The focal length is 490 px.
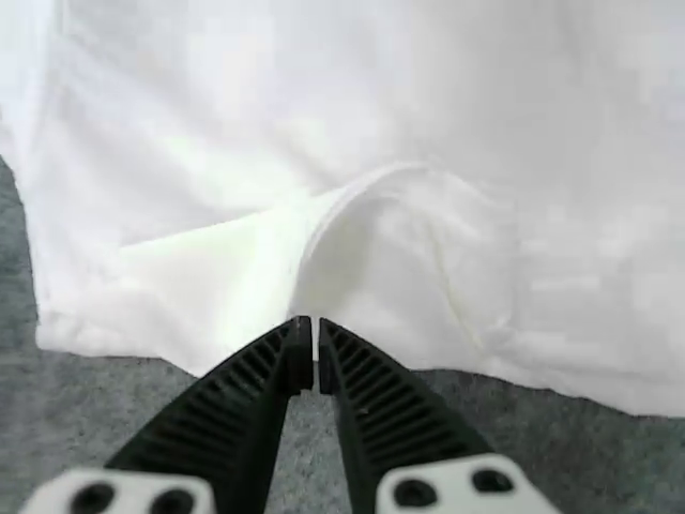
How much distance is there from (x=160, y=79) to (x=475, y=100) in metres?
0.109

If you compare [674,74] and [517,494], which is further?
[674,74]

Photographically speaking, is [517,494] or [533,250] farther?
[533,250]

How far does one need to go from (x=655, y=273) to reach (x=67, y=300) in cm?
19.9

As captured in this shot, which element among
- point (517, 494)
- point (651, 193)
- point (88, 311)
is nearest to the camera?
point (517, 494)

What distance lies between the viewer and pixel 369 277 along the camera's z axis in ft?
0.512

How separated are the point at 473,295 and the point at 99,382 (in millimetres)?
128

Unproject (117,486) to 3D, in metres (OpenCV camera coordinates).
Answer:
(-0.032, 0.035, 0.073)

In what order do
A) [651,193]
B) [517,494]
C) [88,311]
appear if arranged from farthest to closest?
[651,193] → [88,311] → [517,494]

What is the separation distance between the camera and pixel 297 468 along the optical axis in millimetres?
166

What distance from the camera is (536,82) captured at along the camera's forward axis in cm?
17.2

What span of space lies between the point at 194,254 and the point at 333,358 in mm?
66

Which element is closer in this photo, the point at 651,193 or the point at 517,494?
the point at 517,494

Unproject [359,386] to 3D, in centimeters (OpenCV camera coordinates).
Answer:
(0.6, 2.8, 10.0)

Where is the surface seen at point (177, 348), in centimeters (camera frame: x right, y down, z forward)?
(-4.8, 3.0, 15.3)

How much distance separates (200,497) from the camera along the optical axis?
7.2 cm

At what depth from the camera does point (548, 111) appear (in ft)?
0.565

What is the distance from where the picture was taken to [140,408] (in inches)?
6.45

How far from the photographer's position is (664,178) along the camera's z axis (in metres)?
0.174

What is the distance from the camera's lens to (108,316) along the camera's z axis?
15.2 centimetres

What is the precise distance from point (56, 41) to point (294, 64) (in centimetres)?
8.0

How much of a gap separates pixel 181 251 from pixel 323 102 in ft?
0.228

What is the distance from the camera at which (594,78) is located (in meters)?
0.173
